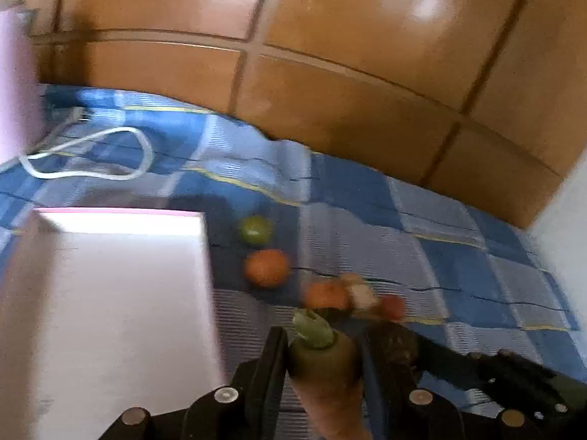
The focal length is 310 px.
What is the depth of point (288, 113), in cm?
47.7
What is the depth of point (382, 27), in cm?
37.7
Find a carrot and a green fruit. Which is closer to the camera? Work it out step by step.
Carrot: pixel (325, 362), depth ≈ 10.4 cm
Green fruit: pixel (255, 229), depth ≈ 31.5 cm
Depths: 10.4 < 31.5
Answer: carrot
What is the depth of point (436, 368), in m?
0.16
